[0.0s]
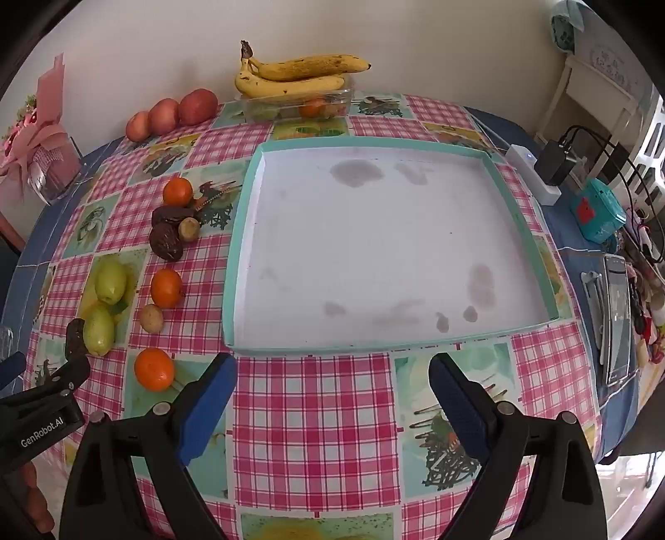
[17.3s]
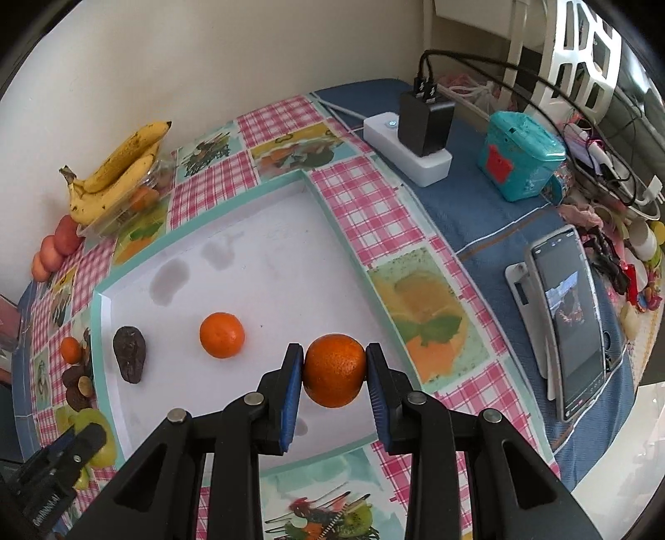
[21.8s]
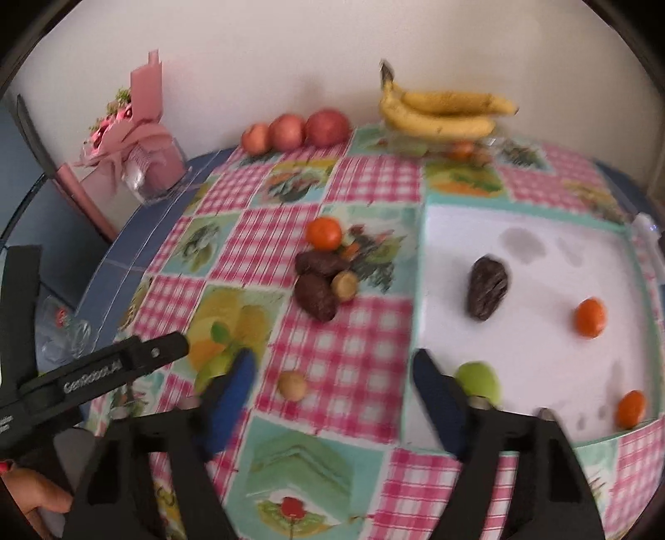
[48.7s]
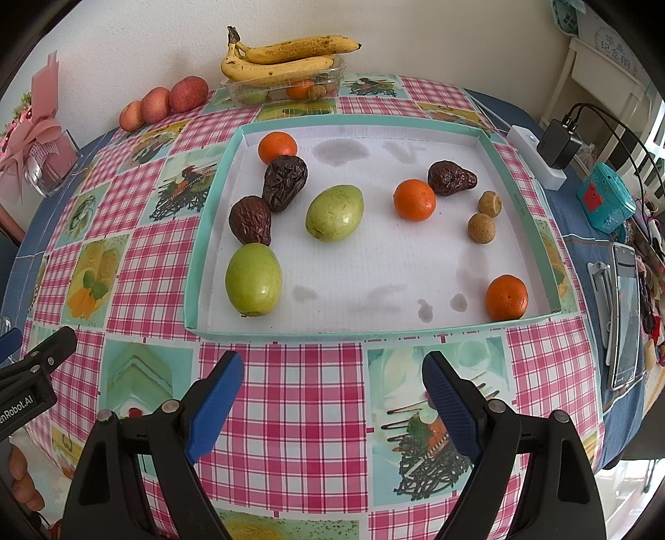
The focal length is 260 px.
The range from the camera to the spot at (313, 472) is 13.7 cm.
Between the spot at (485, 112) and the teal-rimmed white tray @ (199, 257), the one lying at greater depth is the spot at (485, 112).
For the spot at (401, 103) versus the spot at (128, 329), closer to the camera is the spot at (128, 329).
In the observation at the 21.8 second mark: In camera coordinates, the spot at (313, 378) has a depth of 20.8 cm.
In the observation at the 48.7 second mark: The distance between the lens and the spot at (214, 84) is 37.4 cm.
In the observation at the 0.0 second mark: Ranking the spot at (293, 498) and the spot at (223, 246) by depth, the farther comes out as the spot at (223, 246).
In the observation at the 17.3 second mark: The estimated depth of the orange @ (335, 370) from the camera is 9.8 cm.
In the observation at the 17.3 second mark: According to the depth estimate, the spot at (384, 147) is 26.6 cm from the camera.
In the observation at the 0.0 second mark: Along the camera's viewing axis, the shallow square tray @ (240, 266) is 21.4 cm out.
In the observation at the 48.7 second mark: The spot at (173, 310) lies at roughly 19.0 cm from the camera.
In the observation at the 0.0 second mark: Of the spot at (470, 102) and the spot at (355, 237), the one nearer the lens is the spot at (355, 237).
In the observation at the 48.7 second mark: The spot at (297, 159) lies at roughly 20.7 cm from the camera.
